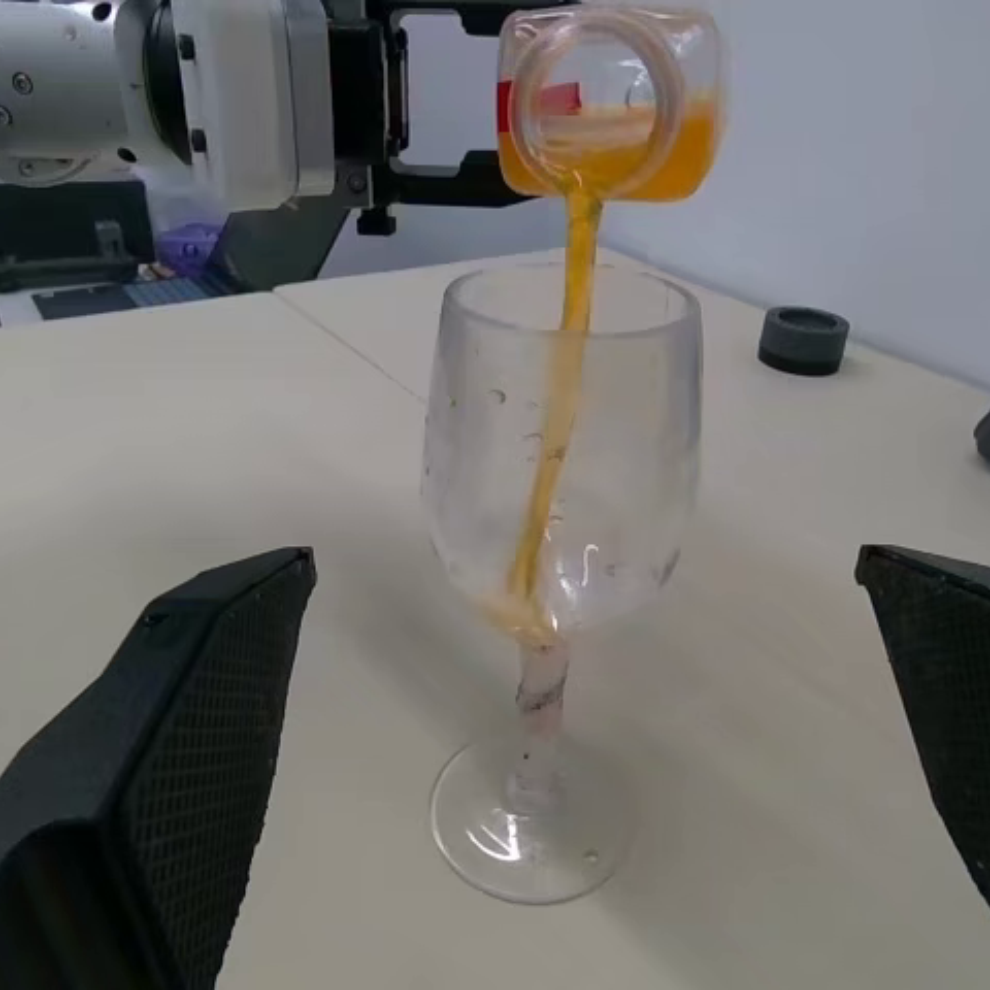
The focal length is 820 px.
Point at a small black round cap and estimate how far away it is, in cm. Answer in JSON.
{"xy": [807, 339], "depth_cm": 63.8}
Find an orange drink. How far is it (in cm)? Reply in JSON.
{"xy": [576, 273], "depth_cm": 18.2}
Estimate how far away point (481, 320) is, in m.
0.17
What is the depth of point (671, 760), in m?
0.30
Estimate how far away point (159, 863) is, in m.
0.06
